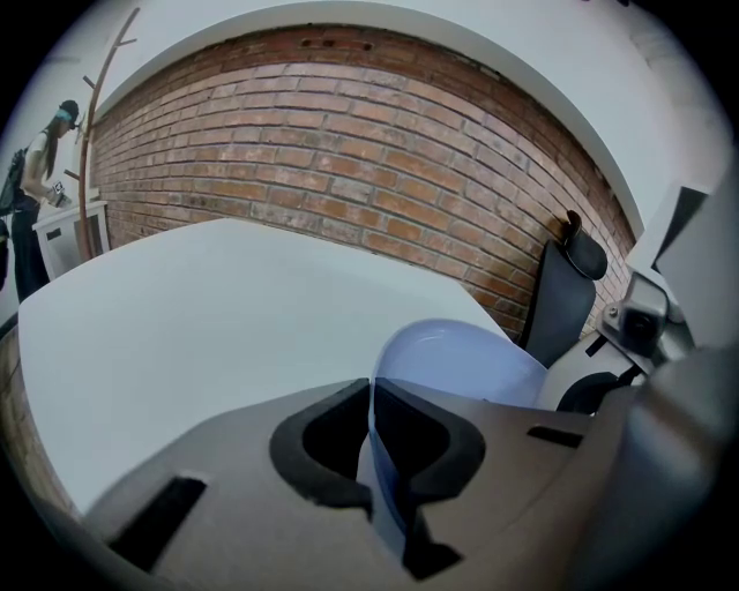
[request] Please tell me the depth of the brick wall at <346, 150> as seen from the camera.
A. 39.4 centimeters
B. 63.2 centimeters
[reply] A
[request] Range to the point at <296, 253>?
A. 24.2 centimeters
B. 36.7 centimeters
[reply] B
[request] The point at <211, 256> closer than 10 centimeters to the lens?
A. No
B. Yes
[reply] A
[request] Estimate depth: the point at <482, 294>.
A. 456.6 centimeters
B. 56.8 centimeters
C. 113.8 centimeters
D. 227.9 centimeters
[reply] B
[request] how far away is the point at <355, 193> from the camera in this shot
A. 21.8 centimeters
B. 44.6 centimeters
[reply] B
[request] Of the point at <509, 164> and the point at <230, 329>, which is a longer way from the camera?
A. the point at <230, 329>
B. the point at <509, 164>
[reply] B
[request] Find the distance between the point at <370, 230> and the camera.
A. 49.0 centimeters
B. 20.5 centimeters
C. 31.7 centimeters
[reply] A
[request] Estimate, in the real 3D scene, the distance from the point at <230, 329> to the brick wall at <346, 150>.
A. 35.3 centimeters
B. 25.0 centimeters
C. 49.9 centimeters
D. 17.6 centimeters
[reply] C
